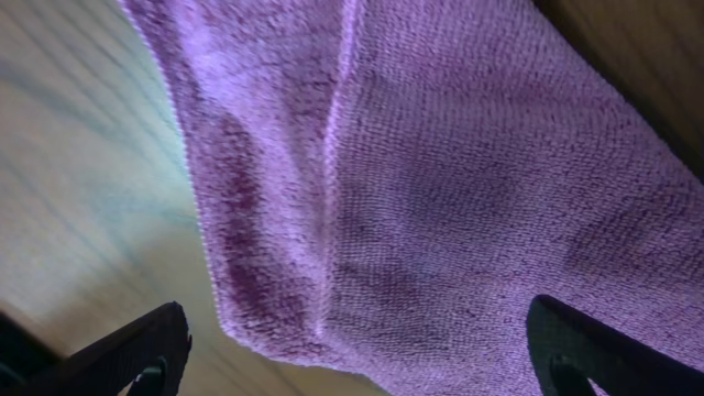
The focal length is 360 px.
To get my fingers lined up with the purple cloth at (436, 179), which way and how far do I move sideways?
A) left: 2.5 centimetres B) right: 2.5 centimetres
B

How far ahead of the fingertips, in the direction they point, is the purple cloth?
2.5 centimetres

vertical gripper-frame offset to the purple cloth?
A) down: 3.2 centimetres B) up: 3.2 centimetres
B

